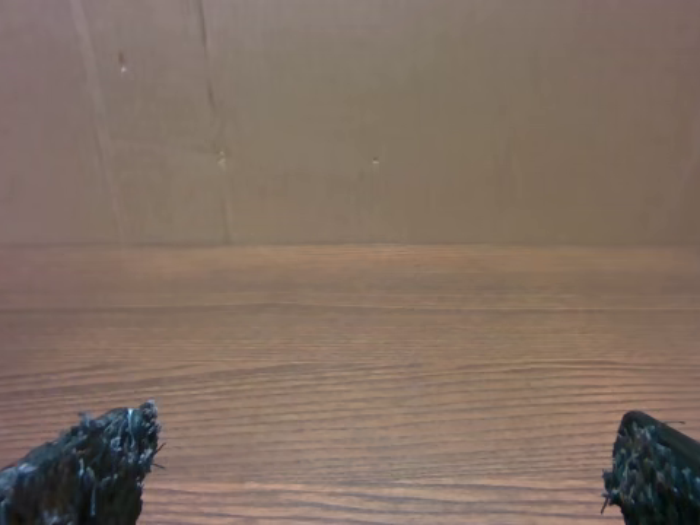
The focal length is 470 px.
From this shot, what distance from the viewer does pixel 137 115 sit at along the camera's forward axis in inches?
23.02

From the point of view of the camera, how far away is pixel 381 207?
61.5 centimetres

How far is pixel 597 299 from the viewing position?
1.600 feet

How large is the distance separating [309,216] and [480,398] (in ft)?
1.141

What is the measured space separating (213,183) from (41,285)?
222 millimetres

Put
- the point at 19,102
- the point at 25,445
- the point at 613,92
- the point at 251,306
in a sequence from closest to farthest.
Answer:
the point at 25,445 < the point at 251,306 < the point at 613,92 < the point at 19,102

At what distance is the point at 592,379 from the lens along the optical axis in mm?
375

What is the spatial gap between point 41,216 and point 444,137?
530mm

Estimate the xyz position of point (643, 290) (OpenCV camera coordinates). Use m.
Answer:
(0.328, 0.032, 0.501)

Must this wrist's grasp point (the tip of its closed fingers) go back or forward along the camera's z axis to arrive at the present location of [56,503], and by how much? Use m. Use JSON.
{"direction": "back", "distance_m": 0.022}

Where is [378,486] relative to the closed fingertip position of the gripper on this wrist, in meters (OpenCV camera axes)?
(0.011, 0.105, 0.200)

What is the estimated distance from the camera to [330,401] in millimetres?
366

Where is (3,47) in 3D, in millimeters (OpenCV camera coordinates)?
(-390, -243, 561)

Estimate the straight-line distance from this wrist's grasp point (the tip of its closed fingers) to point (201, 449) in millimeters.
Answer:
274

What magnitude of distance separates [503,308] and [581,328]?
76 millimetres

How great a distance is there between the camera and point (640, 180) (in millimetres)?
579

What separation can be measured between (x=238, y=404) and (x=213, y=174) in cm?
33.8

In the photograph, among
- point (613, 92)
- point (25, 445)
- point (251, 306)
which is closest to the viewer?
point (25, 445)

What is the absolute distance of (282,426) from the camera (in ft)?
1.131

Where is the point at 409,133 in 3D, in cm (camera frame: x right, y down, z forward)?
(7.3, -15.8, 57.4)

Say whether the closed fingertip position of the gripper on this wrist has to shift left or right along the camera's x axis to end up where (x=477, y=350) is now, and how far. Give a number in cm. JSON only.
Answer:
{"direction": "right", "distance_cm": 10.7}

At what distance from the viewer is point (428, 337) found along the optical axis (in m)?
0.437

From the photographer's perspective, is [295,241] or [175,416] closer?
[175,416]

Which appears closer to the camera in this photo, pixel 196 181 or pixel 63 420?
pixel 63 420

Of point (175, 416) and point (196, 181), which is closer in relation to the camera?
point (175, 416)

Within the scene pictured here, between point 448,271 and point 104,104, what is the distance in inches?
17.90

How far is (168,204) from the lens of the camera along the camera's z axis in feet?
2.067
